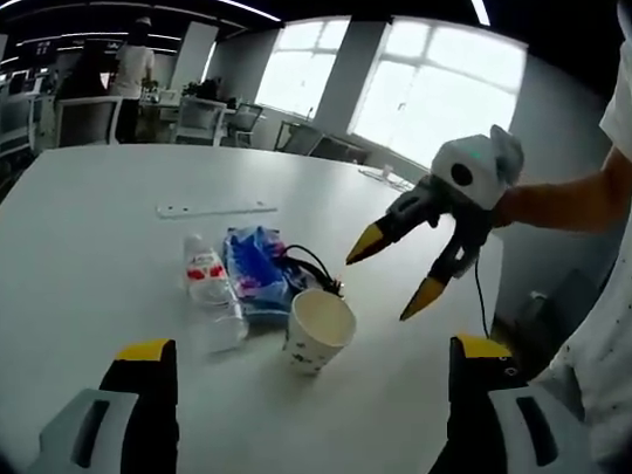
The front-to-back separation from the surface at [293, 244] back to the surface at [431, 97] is 64.2 inches.
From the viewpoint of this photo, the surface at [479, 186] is 7.1 inches away.
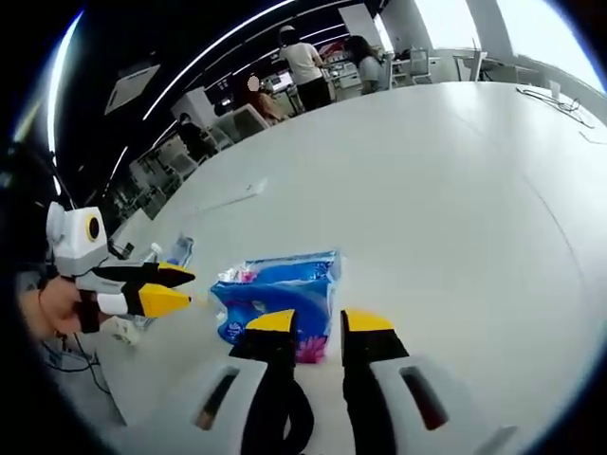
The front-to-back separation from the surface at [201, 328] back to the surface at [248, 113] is 44.1 inches.
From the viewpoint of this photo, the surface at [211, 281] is 10.0 inches away.
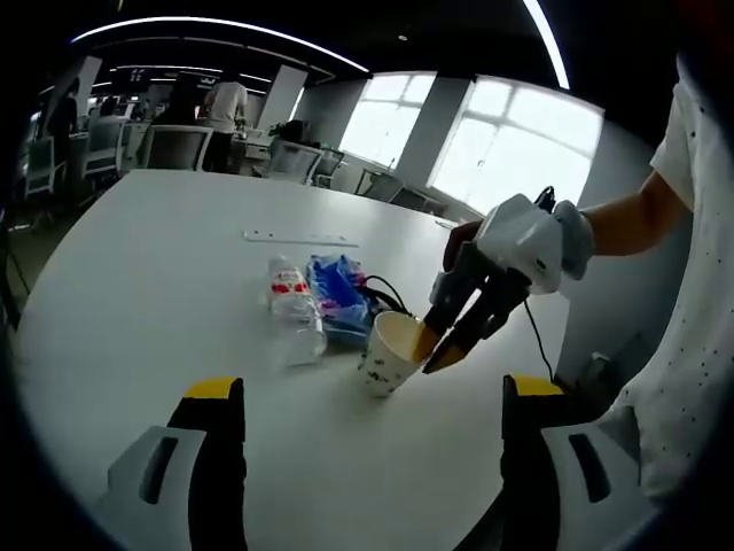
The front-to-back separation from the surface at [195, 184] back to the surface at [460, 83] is 68.9 inches.
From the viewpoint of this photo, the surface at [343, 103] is 167.4 inches away.
